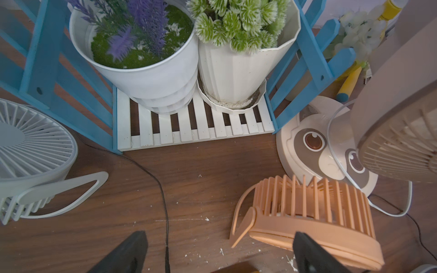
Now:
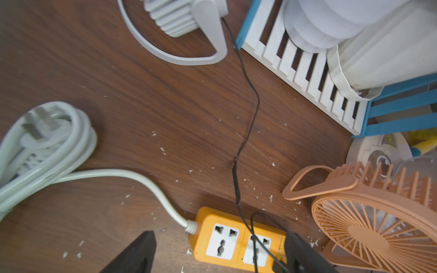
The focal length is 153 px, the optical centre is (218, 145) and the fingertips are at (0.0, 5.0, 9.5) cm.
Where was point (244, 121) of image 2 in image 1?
[159, 204]
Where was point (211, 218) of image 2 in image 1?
out of view
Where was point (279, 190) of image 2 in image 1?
[226, 238]
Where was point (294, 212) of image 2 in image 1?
[254, 245]
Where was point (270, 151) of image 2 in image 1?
[198, 210]
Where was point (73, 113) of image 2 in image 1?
out of view
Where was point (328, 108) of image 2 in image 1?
[228, 134]
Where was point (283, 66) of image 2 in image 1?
[164, 138]
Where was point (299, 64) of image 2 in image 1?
[179, 124]
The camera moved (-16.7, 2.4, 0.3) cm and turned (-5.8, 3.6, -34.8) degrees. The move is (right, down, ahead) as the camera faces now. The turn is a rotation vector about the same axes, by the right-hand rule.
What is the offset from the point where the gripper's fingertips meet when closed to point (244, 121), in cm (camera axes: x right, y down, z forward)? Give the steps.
In image 1: (159, 204)
Lens distortion: small
Without the rotation = (159, 204) rotated by (5.8, -3.6, 34.8) degrees = (130, 142)
Parallax in x = 130 − 244 = -114 px
Pixels from centre = 130 − 218 = -88 px
Depth = (focal length × move right − pixels from centre × move ahead) ÷ parallax = (153 × (-16.7) − (-88) × 0.3) ÷ (-114) = (-2555.1 − (-26.4)) ÷ (-114) = -2528.7 ÷ (-114) = 22.2 cm
Right of the camera ≈ 3.8 cm
Down from the camera ≈ -3.3 cm
From the fingertips = (right, down, depth) − fingertips = (3.8, -3.3, 22.2) − (0.0, 5.0, 9.5) = (3.8, -8.3, 12.7) cm
If I closed now, would that point be between the fingertips? no
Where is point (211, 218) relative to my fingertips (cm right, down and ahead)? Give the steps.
In image 1: out of view, so can't triangulate
Depth ≈ 17.4 cm
Right of the camera ≈ -0.8 cm
Down from the camera ≈ 7.7 cm
From the fingertips = (right, down, depth) − fingertips = (-0.8, 7.7, 17.4) − (0.0, 5.0, 9.5) = (-0.8, 2.7, 7.9) cm
If I closed now, would that point be between the fingertips? no
